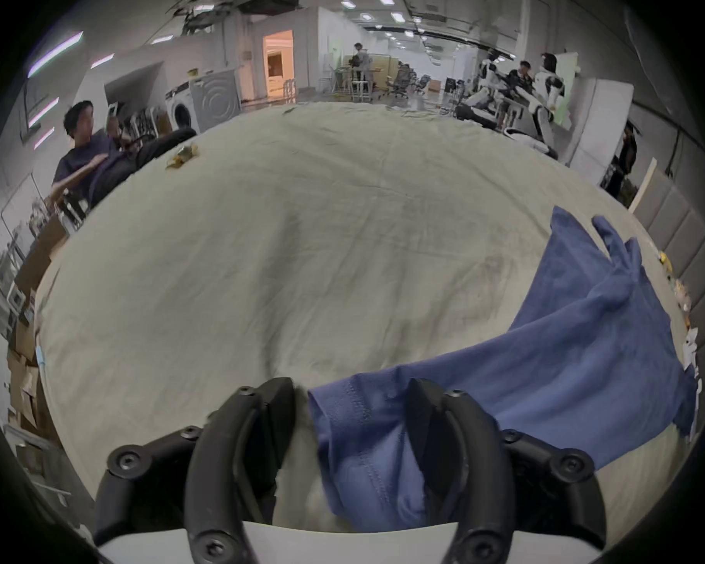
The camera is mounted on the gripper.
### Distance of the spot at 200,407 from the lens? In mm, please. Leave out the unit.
114

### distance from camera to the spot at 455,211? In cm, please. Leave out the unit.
24.4

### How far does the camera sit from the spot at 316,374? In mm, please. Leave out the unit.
134

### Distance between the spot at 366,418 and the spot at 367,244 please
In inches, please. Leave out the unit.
5.8

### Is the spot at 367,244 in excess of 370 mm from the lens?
no

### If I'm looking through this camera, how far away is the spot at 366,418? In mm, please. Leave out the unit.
118

